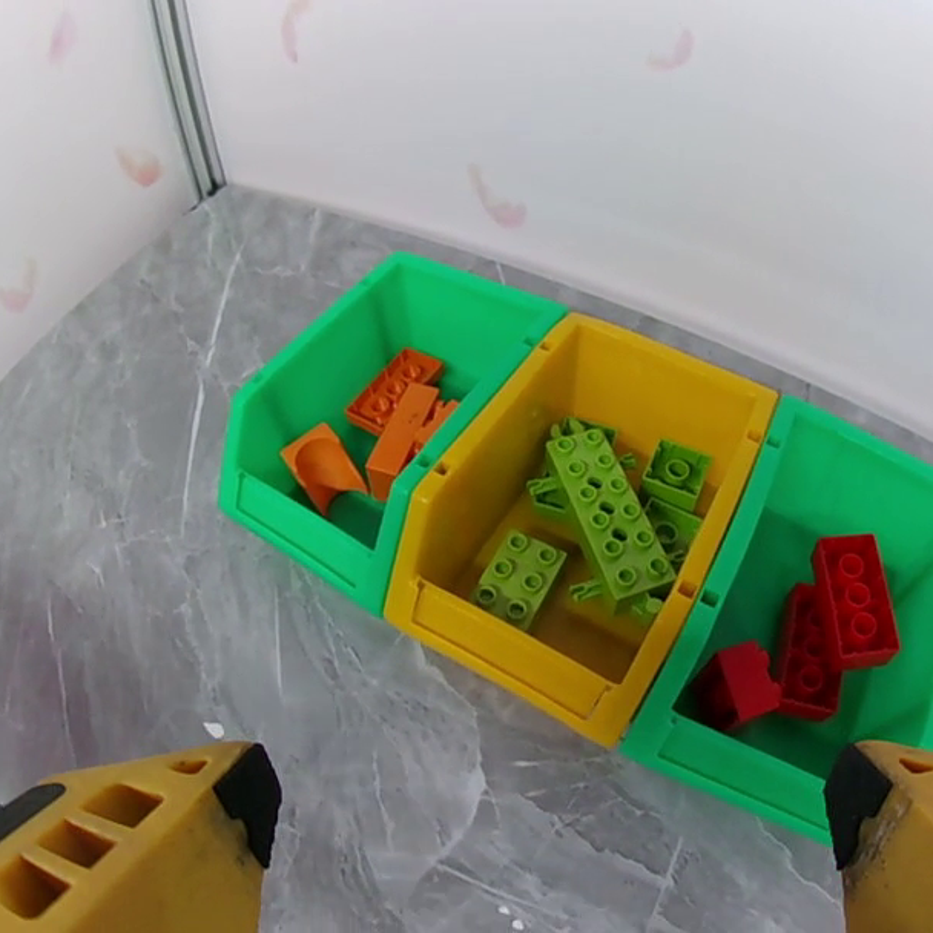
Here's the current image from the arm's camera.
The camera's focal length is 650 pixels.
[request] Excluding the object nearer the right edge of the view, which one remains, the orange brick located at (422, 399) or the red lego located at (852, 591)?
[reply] The orange brick
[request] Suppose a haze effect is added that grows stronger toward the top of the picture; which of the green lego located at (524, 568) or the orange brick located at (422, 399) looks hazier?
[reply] The orange brick
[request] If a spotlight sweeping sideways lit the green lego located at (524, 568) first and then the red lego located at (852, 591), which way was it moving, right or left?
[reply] Right
